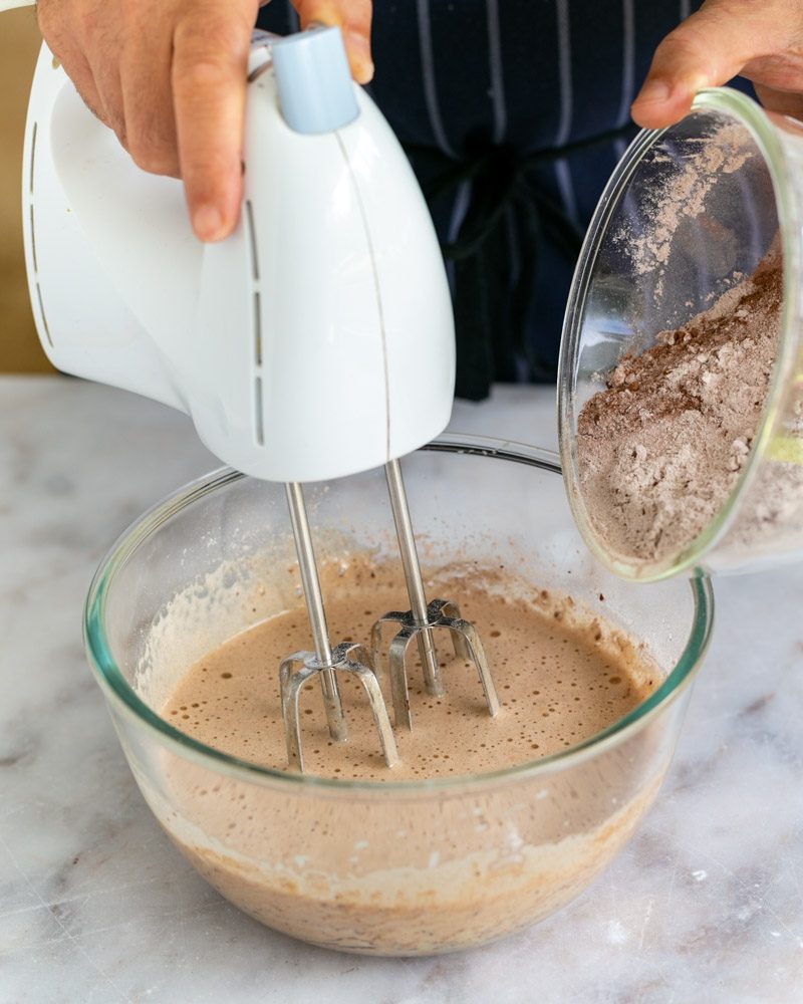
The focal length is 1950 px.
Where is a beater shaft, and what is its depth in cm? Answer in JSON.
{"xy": [315, 610], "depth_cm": 72.8}
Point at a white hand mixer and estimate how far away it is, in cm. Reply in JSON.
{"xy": [264, 314], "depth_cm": 63.0}
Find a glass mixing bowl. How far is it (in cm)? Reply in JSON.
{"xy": [380, 827], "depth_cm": 65.2}
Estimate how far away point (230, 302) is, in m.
0.635
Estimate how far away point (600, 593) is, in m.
0.834
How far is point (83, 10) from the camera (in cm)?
68.0
